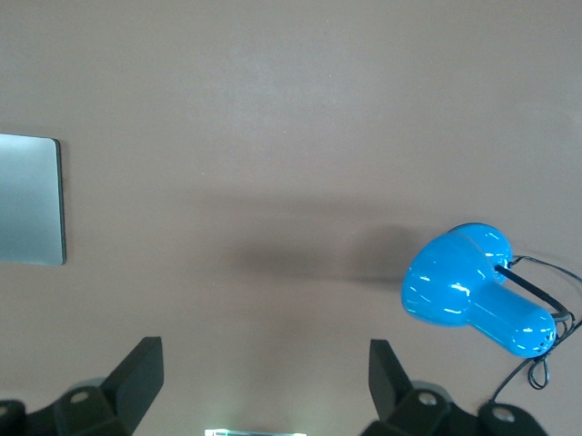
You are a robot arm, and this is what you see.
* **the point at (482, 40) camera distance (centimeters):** 53.8
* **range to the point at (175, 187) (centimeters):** 57.7
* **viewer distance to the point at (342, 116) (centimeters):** 55.8
